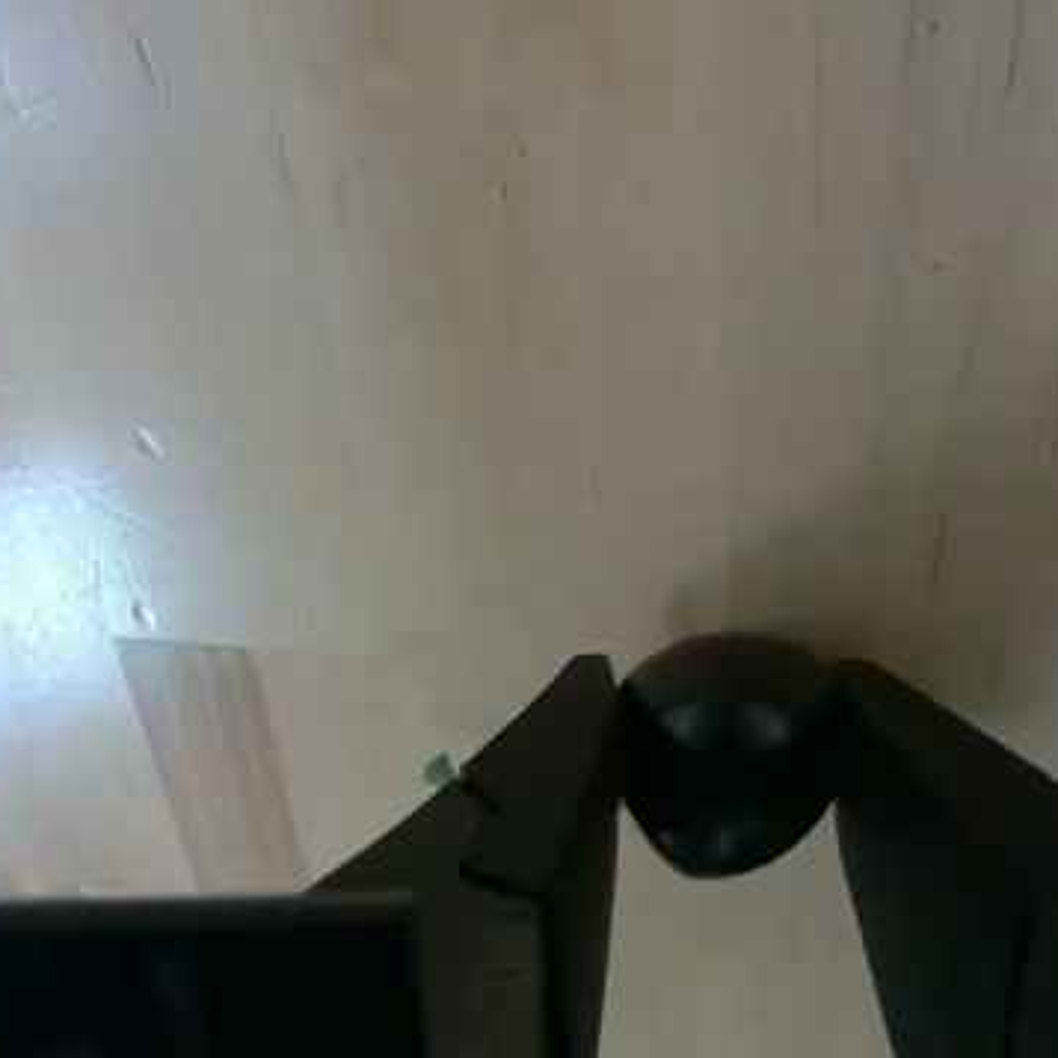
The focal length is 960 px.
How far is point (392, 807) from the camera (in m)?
0.140
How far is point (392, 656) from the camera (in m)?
0.127
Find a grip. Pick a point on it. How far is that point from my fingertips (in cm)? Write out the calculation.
Where the fingertips would meet: pixel (723, 702), depth: about 11.0 cm
Grip: pixel (721, 754), depth: about 9.6 cm
Ahead = object depth - fingertip depth = 9.6 - 11.0 = -1.4 cm
Right of the fingertips: about -0.1 cm
Down from the fingertips: about 0.3 cm
Distance = sqrt(ahead^2 + right^2 + down^2) = sqrt((-1.4)^2 + (-0.1)^2 + 0.3^2) = 1.4 cm
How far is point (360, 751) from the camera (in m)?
0.136
